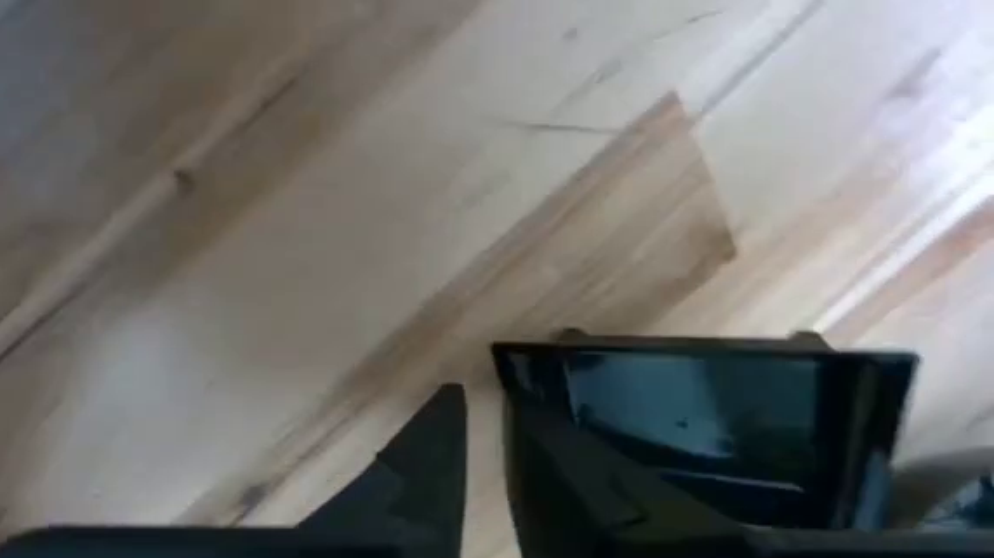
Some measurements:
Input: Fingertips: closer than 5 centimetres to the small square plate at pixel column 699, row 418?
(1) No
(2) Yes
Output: (2)
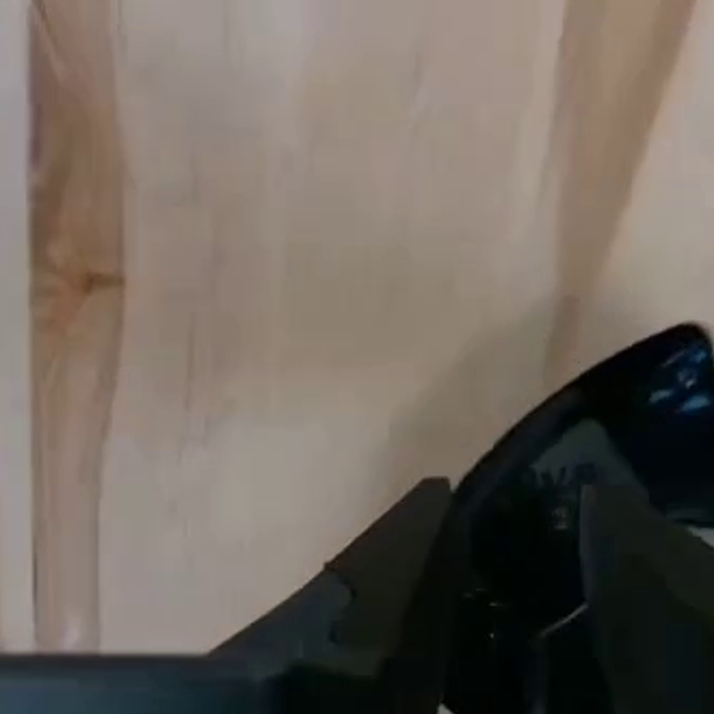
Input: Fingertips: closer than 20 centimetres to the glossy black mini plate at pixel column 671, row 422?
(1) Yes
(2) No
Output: (1)
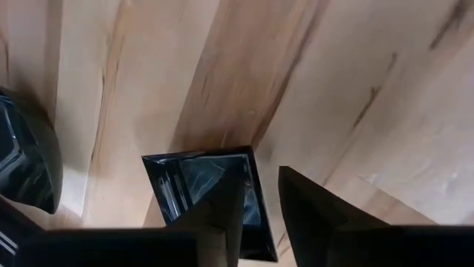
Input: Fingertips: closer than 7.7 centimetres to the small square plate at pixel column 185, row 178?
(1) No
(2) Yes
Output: (2)
